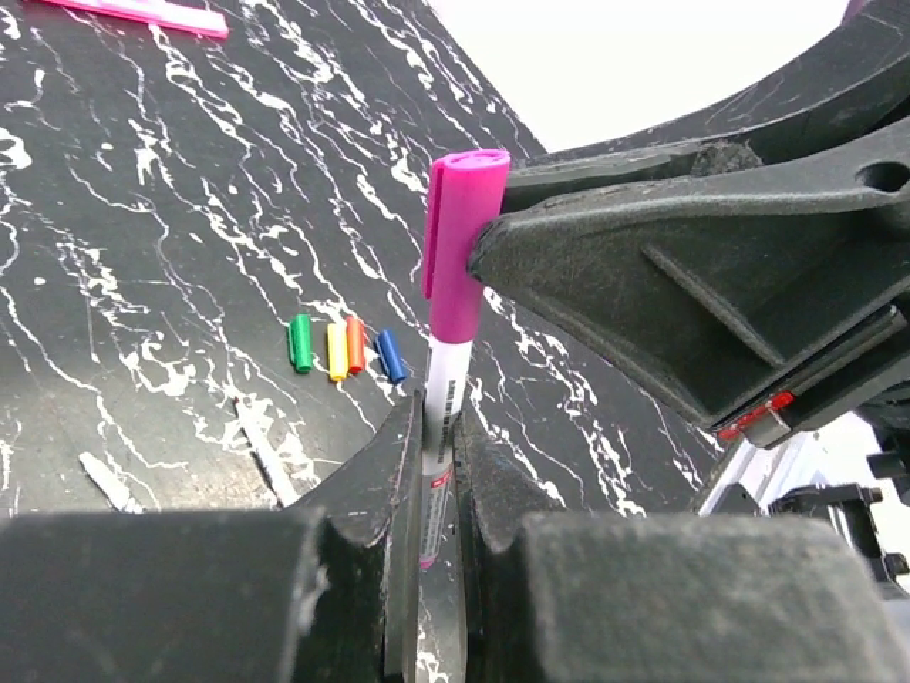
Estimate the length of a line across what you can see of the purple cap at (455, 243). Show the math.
Real size ~ 3.9 cm
Endpoints: (437, 337), (473, 152)
Size in pixels = sqrt((473 - 437)**2 + (337 - 152)**2) = 188 px
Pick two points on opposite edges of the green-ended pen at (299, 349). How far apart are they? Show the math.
Real size ~ 4.2 cm
Endpoints: (298, 316), (301, 372)
Size in pixels = sqrt((301 - 298)**2 + (372 - 316)**2) = 56 px
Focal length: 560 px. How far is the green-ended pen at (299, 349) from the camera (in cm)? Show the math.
Distance from the camera = focal length * real size / size in pixels = 560 * 4.2 / 56 = 42.0 cm
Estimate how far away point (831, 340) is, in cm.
12.5
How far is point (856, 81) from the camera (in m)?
0.120
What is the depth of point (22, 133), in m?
0.380
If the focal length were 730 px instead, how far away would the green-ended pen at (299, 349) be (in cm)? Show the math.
Distance from the camera = focal length * real size / size in pixels = 730 * 4.2 / 56 = 54.8 cm
